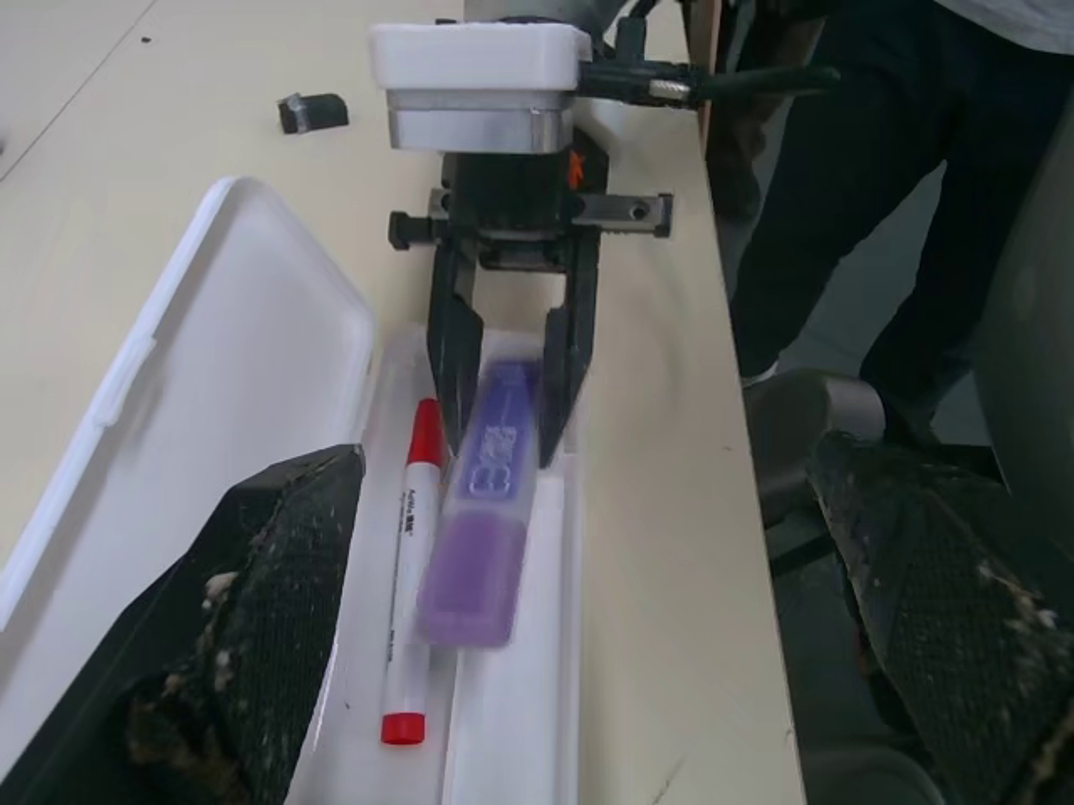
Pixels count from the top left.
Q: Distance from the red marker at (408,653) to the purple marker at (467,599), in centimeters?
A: Approximately 5.5cm.
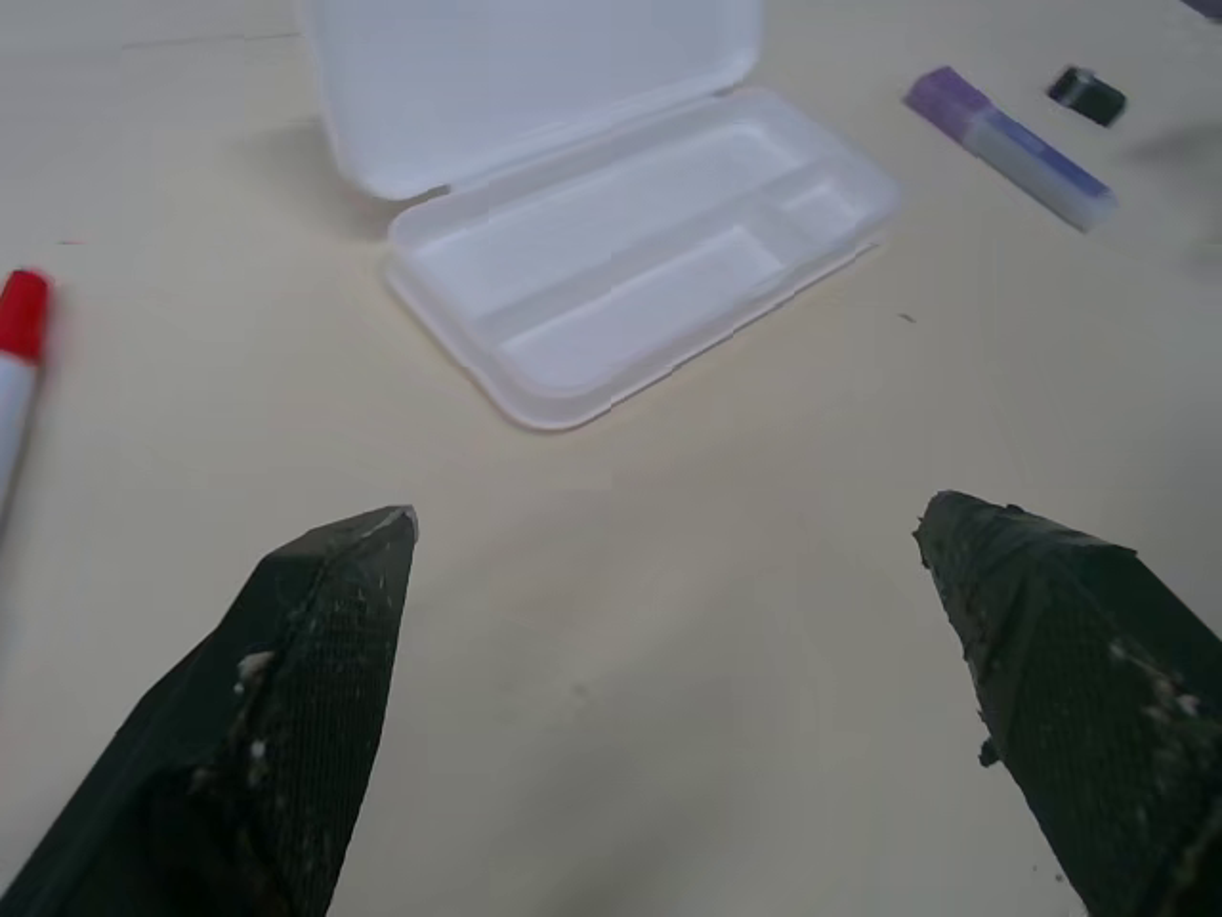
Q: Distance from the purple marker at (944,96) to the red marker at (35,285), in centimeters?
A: Approximately 39.4cm.
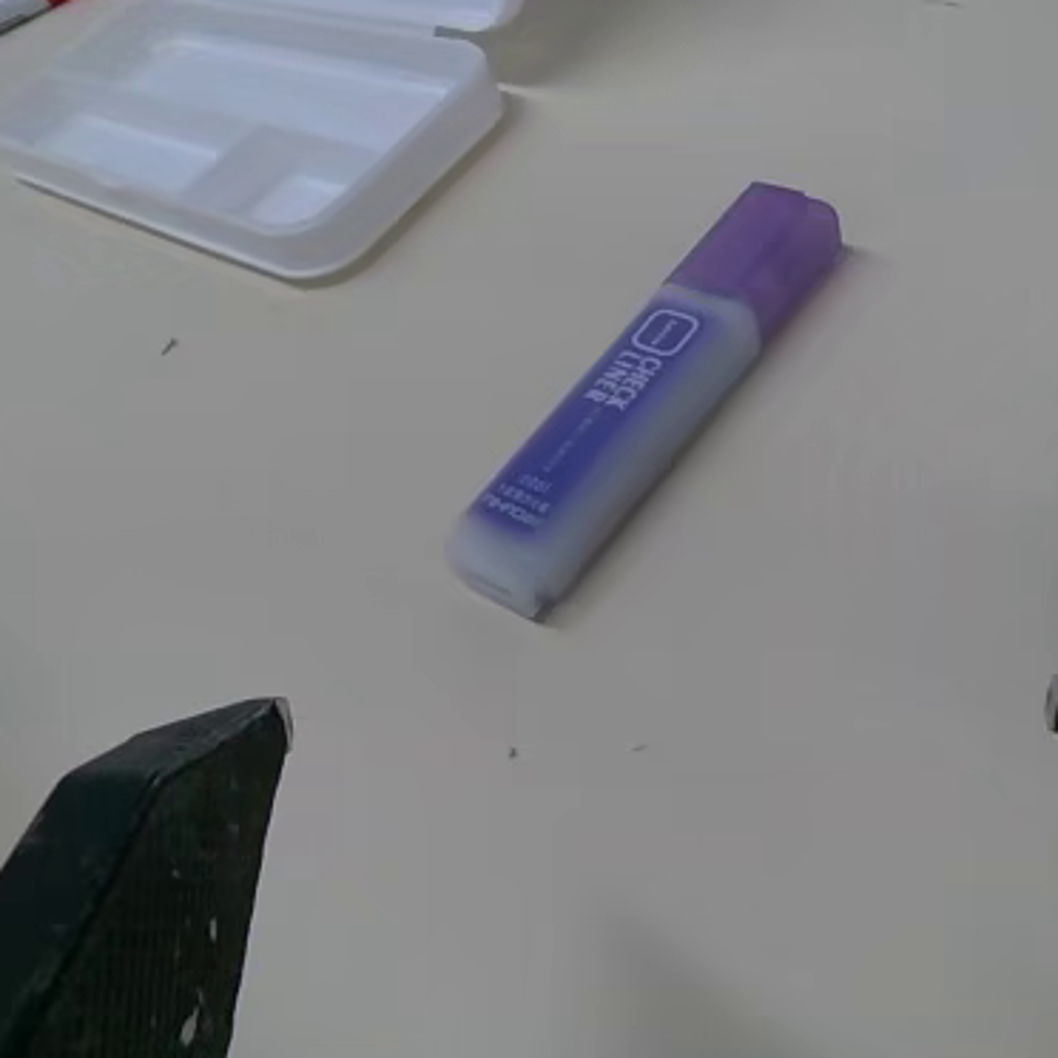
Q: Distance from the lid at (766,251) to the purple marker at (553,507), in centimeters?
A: Approximately 8.1cm.
